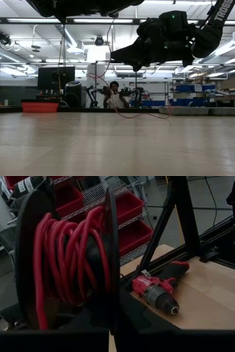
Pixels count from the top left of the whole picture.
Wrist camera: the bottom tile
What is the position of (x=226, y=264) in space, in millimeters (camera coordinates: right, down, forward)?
(305, 1, 553)

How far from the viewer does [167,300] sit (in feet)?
1.47

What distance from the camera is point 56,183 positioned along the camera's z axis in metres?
1.57

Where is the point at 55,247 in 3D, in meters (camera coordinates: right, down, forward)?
(-0.035, -0.009, 0.098)

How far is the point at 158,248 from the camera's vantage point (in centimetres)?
77.8

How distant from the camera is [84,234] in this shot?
0.10 metres

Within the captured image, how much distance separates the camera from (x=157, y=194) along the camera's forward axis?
4465 millimetres

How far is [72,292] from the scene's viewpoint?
101mm

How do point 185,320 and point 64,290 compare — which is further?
point 185,320

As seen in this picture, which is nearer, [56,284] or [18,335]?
[18,335]

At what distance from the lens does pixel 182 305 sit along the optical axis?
0.48 m

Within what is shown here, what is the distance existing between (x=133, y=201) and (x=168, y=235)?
800 millimetres

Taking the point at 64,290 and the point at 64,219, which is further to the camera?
the point at 64,219

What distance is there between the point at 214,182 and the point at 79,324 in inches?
185.57

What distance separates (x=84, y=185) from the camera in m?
2.13

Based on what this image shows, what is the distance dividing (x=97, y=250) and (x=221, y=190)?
3.96 metres

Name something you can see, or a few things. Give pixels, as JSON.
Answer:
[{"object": "black spool", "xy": [108, 242]}]

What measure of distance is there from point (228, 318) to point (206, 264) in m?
0.21
